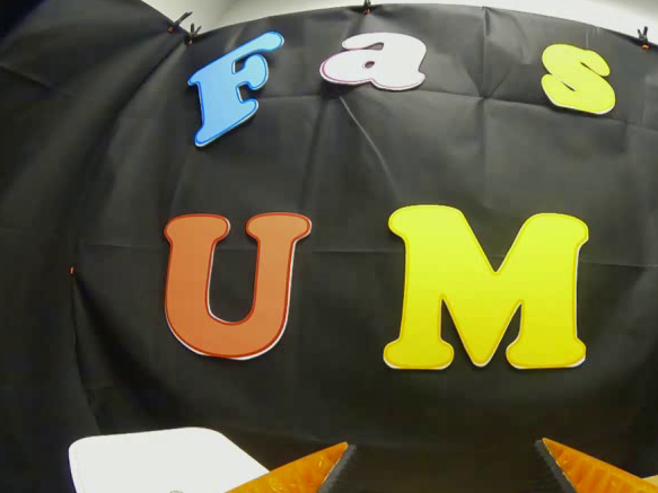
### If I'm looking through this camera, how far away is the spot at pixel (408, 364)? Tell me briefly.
Depth: 0.542 m.

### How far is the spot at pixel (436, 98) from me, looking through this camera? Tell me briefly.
0.627 m, roughly.

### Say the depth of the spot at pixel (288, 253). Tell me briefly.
0.626 m or so.

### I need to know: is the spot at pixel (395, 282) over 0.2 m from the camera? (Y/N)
Y

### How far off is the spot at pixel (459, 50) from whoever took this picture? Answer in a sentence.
I'd estimate 0.643 m.

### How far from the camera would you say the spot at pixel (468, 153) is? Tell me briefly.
Close to 0.593 m.

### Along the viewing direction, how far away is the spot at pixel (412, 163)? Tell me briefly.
0.612 m from the camera.

